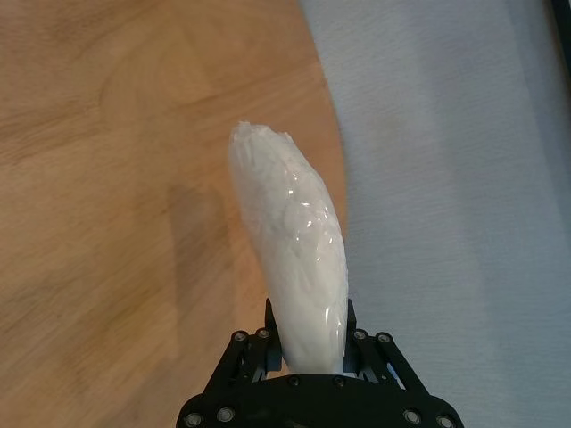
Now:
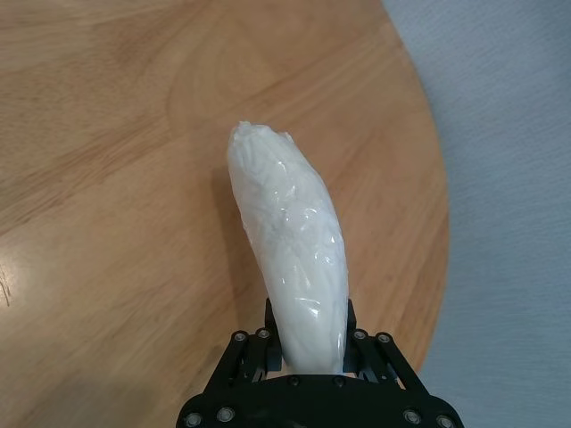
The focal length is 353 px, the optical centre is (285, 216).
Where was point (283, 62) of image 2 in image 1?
[221, 78]
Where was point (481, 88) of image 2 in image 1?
[384, 138]
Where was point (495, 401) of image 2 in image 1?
hidden
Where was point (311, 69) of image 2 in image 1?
[246, 90]
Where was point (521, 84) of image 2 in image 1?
[414, 142]
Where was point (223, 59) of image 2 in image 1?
[164, 62]
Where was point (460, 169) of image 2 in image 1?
[359, 204]
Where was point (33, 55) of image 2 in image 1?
out of view
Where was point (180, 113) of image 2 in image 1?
[114, 107]
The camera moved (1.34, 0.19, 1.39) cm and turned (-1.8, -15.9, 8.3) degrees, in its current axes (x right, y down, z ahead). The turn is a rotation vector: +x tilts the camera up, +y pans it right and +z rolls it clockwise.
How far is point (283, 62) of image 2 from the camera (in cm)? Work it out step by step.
Match in image 1: (221, 78)
Lens distortion: small
Corrected for the turn = (221, 78) rotated by (1.8, 15.9, -8.3) degrees = (299, 71)
Shift in x = 299 - 283 = 16 px
Pixels from centre = 299 - 285 = 14 px
Depth = (focal length * move right - pixels from centre * move ahead) / shift = (353 * 1.34 - 14 * 1.39) / 16 = (473.02 - 19.46) / 16 = 453.56 / 16 = 28.3 cm
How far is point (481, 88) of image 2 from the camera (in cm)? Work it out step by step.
Match in image 1: (384, 138)
Lens distortion: small
Corrected for the turn = (384, 138) rotated by (1.8, 15.9, -8.3) degrees = (487, 93)
Shift in x = 487 - 481 = 6 px, too small to triangulate
Depth by eye: about 38.4 cm
